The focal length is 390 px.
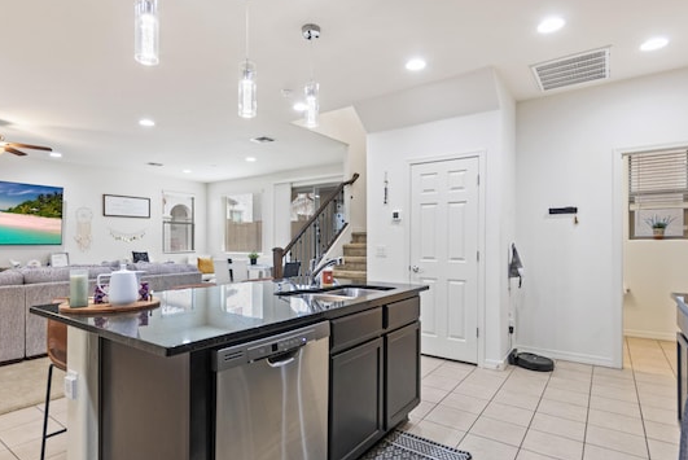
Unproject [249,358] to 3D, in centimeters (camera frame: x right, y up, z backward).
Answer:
(-34, -46, -138)

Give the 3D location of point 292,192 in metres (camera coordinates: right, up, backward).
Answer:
(-1.15, 0.82, -8.51)

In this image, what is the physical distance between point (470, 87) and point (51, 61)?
12.4 feet

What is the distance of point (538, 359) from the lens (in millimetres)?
4008

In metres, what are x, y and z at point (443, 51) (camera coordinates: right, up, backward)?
(0.81, 1.47, -3.31)

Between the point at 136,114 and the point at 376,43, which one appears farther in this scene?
the point at 136,114

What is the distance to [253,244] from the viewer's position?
9.13 meters

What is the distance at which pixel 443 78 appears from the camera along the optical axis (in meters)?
3.83

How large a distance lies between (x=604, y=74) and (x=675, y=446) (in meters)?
3.11

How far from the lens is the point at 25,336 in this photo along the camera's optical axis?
12.3ft

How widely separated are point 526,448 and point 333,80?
337 centimetres

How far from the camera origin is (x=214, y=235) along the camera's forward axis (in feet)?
32.3

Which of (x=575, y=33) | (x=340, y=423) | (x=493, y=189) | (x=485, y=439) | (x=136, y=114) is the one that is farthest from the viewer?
(x=136, y=114)

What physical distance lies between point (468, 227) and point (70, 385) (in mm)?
3560

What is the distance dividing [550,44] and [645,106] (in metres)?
1.43

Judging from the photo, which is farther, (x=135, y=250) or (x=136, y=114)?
(x=135, y=250)

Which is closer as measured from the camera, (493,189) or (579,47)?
(579,47)

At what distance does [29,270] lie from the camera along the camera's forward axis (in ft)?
13.1

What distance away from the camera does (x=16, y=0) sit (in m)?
2.43

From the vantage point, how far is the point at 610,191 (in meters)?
4.04

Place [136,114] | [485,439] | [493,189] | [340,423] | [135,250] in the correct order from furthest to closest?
[135,250], [136,114], [493,189], [485,439], [340,423]

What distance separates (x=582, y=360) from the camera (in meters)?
4.12

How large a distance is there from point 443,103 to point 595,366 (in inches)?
121
